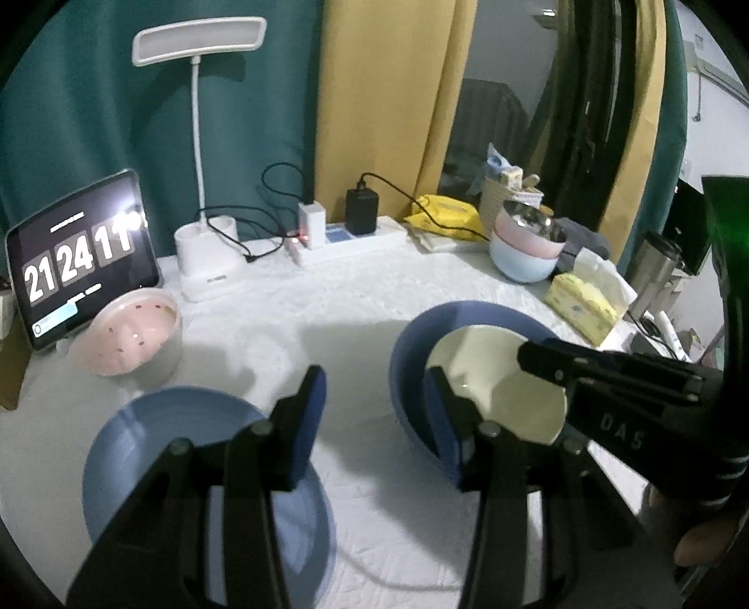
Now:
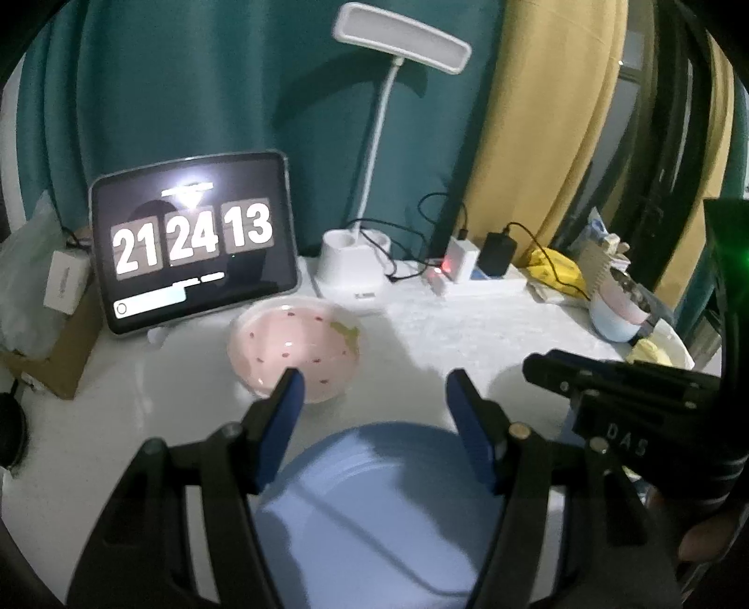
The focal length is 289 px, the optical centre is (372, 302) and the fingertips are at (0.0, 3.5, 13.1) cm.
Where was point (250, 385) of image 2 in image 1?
[101, 375]
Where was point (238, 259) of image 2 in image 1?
[109, 269]
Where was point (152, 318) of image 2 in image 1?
[58, 332]
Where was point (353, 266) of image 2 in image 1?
[202, 254]
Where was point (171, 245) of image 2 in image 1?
[61, 270]
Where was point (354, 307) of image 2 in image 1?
[206, 291]
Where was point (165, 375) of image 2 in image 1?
[67, 375]
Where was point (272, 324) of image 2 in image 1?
[127, 318]
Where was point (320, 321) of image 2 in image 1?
[159, 308]
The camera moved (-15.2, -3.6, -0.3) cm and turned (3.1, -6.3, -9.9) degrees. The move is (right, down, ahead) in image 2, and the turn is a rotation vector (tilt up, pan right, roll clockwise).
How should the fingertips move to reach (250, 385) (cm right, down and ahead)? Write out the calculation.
Same point in image 1: (101, 375)
Lens distortion: too large to triangulate
Depth by eye ≈ 18.8 cm
Right of the camera ≈ -8.8 cm
Down from the camera ≈ 6.0 cm
Offset = (right, down, depth) − fingertips = (-8.8, 6.0, 18.8) − (0.0, 3.5, 13.1) = (-8.8, 2.5, 5.7) cm
If I closed now, would that point be between the fingertips? no
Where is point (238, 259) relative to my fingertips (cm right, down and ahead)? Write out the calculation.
Same point in image 1: (109, 269)
Lens distortion: too large to triangulate
Depth by eye ≈ 30.0 cm
Right of the camera ≈ -15.2 cm
Down from the camera ≈ -4.9 cm
Offset = (right, down, depth) − fingertips = (-15.2, -4.9, 30.0) − (0.0, 3.5, 13.1) = (-15.2, -8.4, 16.9) cm
If I closed now, would that point be between the fingertips? no
